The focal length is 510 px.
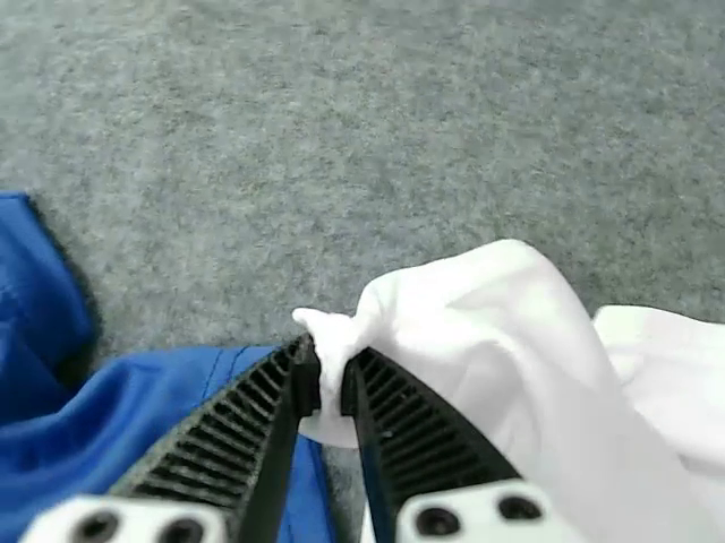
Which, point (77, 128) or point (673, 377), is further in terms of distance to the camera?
point (77, 128)

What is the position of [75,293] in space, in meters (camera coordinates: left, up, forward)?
(0.093, -0.010, 0.176)

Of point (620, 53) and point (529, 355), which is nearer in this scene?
point (529, 355)

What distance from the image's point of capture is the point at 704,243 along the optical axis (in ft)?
0.583

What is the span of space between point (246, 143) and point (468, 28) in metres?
0.102

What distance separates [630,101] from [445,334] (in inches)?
5.05

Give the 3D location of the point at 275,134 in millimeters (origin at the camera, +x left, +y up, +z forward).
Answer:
(29, 51, 202)

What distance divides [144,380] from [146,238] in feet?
0.188

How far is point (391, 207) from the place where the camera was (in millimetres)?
190

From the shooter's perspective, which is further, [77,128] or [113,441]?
[77,128]

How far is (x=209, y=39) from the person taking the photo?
219mm

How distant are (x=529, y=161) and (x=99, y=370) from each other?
17.0 cm

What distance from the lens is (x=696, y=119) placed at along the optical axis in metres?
0.192

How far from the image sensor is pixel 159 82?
0.697 feet

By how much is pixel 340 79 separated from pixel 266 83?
0.030 m

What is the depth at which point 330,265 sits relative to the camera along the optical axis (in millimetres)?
184

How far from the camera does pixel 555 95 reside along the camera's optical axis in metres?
0.200

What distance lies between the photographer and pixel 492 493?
3.02 inches

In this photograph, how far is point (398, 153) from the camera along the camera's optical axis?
0.197m

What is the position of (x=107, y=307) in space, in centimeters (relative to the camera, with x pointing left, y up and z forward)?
(8.6, -1.5, 18.3)

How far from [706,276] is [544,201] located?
5.8cm
